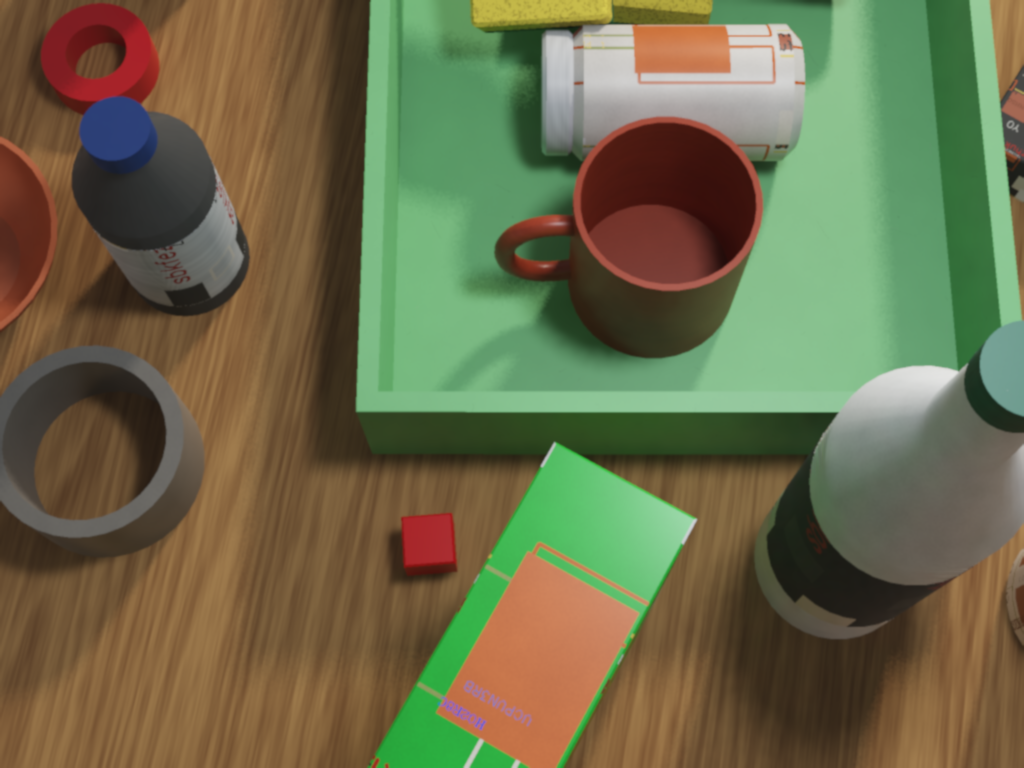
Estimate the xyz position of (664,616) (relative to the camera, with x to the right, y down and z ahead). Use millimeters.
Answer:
(73, 111, 724)

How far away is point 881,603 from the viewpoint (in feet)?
2.030

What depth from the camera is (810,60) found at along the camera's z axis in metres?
0.808

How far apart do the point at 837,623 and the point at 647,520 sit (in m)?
0.190

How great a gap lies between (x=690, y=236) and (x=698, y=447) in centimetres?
11.3

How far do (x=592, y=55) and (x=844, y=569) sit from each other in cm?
28.7

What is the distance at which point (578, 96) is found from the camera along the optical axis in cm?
73.6

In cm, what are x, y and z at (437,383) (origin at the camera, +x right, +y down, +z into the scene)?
(-3.7, 0.0, 75.7)

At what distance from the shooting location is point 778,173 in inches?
31.06

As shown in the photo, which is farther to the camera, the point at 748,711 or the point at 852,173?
the point at 852,173

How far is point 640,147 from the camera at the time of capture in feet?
2.344

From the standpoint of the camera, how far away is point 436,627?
0.724 m

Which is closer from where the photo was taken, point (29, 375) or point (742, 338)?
point (29, 375)

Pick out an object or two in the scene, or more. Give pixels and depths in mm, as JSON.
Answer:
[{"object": "block", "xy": [429, 544], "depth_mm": 711}, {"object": "mug", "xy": [652, 231], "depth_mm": 776}]

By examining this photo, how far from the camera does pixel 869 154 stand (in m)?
0.792

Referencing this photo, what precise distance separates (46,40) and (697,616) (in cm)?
44.8

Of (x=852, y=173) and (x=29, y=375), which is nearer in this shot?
(x=29, y=375)

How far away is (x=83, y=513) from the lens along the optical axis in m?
0.742
